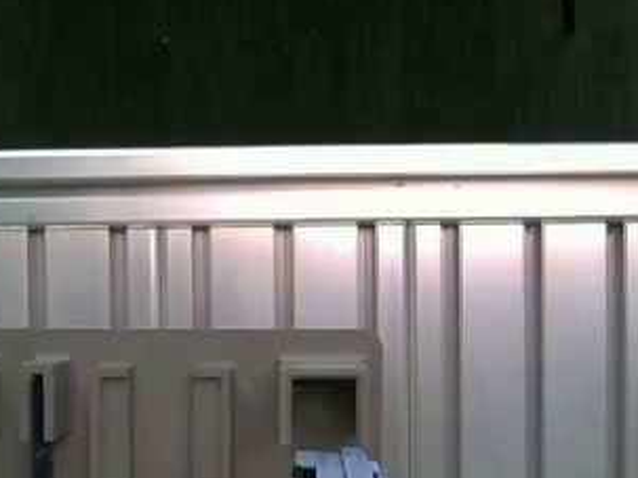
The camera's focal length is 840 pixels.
**Question:** What's farther from the viewpoint: the spot at (241, 470) or the spot at (411, 100)?
(A) the spot at (411, 100) (B) the spot at (241, 470)
**Answer:** A

**Question:** From the camera, how far is the spot at (535, 289)?
(A) 40.2 cm (B) 21.0 cm
**Answer:** A

**Question:** Distance of the spot at (26, 264) from the lens?
(A) 101.2 cm (B) 39.7 cm (C) 63.4 cm
**Answer:** B

**Question:** What depth would a depth sensor at the camera report for the spot at (441, 441)?
(A) 21.5 cm (B) 39.6 cm
**Answer:** B

**Question:** Is the spot at (224, 319) set back farther from the camera than the spot at (344, 43)?
(A) Yes (B) No
**Answer:** B

**Question:** What is the Euclidean distance between the spot at (344, 43) and the spot at (241, 470)?
(A) 404.0 cm (B) 94.8 cm (C) 195.7 cm
**Answer:** B

